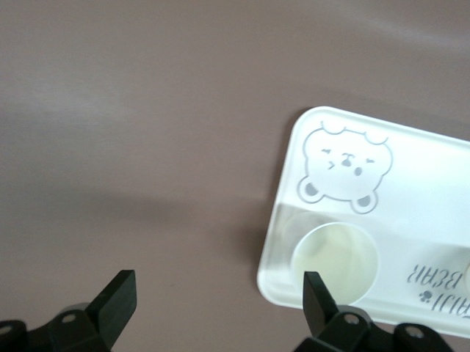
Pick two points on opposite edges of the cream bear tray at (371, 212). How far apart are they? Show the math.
Physical span: about 21.4 cm
Edge pixels: (363, 308), (394, 124)
Span in the image = sqrt((394 - 363)^2 + (308 - 124)^2) = 187 px
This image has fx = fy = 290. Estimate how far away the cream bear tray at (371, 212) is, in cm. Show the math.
Depth = focal length * physical span / span in the image = 290 * 21.4 / 187 = 33.2 cm
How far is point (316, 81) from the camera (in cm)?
30.0
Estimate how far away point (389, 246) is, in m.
0.33
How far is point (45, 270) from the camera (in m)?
0.30
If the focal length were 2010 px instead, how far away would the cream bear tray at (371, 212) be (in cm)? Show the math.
Depth = focal length * physical span / span in the image = 2010 * 21.4 / 187 = 230.0 cm
